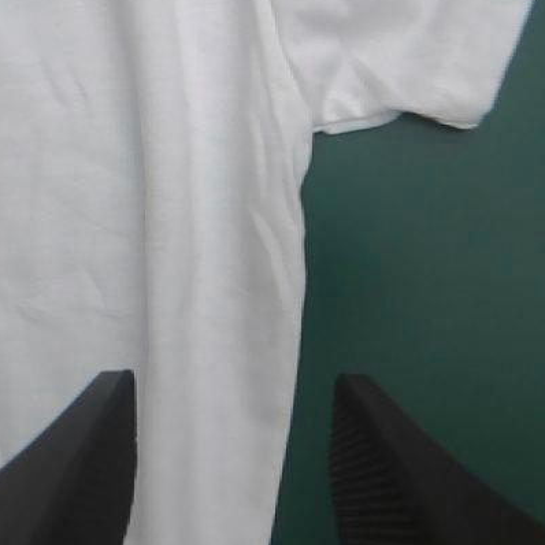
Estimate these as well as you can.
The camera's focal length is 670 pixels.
The T-shirt cloth at (49,144) sits 14.8 centimeters from the gripper's fingertips.
